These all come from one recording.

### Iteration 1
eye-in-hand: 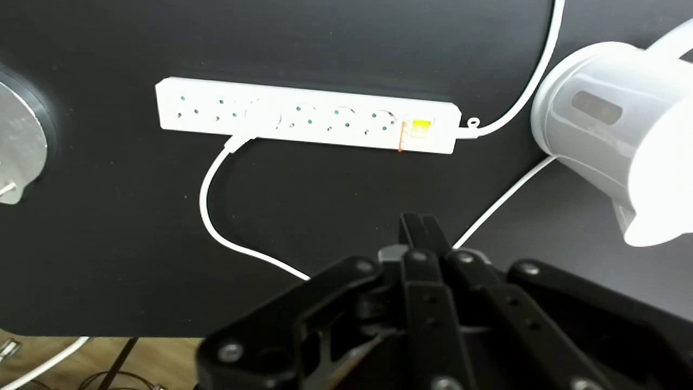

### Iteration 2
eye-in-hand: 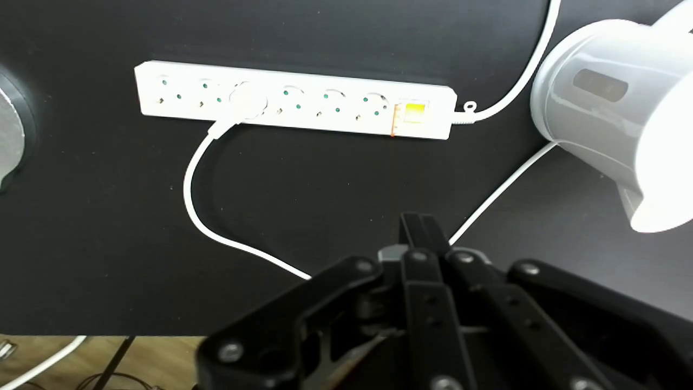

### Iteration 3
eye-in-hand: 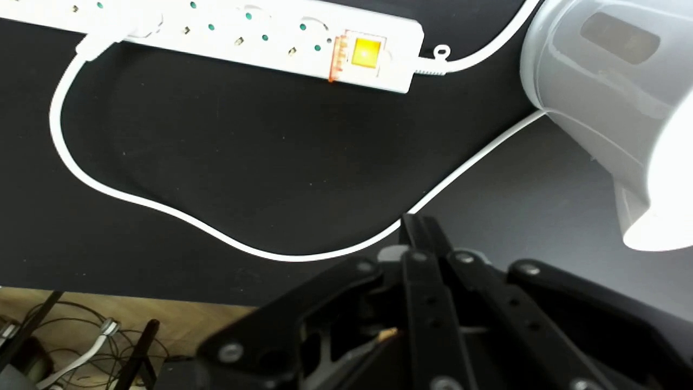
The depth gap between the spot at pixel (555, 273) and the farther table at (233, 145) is 27.8 cm.
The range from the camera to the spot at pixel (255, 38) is 31.3 cm.
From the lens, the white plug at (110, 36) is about 28.4 cm away.
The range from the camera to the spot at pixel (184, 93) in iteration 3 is 36.6 cm.
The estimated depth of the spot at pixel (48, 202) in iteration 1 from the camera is 51.6 cm.
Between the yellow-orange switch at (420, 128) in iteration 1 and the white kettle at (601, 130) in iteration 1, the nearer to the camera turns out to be the white kettle.
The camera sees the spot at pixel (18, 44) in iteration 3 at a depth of 34.1 cm.
